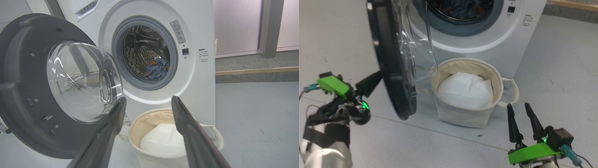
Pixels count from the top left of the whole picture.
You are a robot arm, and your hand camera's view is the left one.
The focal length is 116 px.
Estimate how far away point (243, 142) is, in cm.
52.9
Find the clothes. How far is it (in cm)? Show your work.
Position in the image: (158, 70)
Opposite edges: (151, 80), (162, 58)
Size in the image = √((162 - 151)² + (80 - 58)²) = 25 px
True size ≈ 13.8 cm
Depth = focal length × true size / size in the image = 116 × 13.8 / 25 = 64.0 cm
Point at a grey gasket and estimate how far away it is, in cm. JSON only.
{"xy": [174, 60], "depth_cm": 47.0}
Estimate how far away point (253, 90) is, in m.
0.822
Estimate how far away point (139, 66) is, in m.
0.685
